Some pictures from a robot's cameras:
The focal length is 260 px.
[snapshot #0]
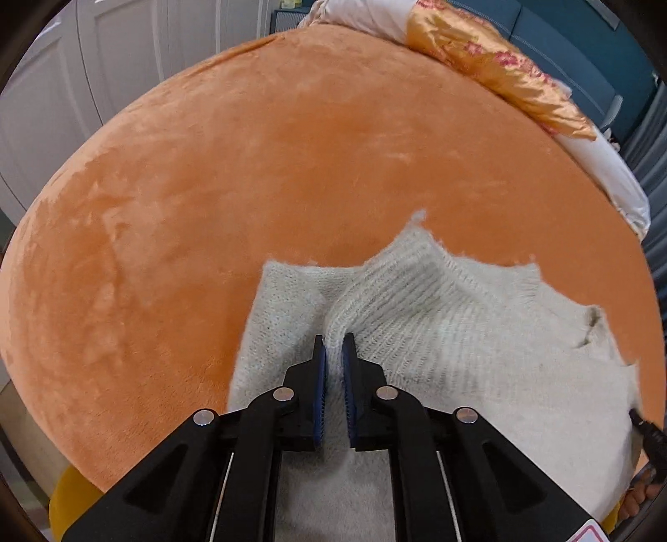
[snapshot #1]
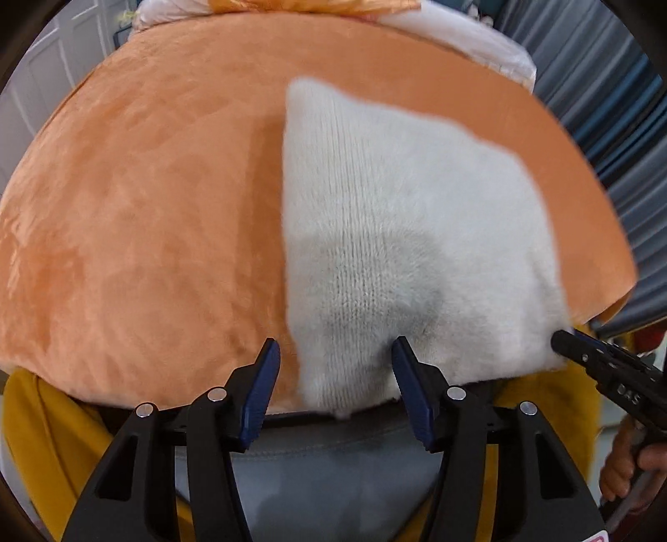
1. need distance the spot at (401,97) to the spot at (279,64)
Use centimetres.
The distance is about 20.4cm.
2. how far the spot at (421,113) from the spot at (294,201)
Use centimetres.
roughly 29.5cm
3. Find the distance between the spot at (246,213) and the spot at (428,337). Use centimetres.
16.2cm
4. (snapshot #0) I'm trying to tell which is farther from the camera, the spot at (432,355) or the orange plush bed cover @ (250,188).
The orange plush bed cover @ (250,188) is further.
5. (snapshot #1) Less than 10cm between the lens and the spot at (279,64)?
Nope
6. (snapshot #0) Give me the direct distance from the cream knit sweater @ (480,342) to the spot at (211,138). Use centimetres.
It's about 25.9cm.
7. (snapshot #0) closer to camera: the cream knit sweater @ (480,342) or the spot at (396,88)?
I'd say the cream knit sweater @ (480,342).
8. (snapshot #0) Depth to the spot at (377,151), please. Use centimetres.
Around 21.3cm.
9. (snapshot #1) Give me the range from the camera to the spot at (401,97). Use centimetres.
Around 31.8cm.
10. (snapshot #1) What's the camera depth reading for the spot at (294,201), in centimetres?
I'd estimate 15.1cm.
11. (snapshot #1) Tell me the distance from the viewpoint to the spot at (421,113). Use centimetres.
Estimated at 30.9cm.
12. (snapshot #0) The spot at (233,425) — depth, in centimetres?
Approximately 6.6cm.
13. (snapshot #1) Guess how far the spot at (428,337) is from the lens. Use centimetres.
It's about 14.5cm away.
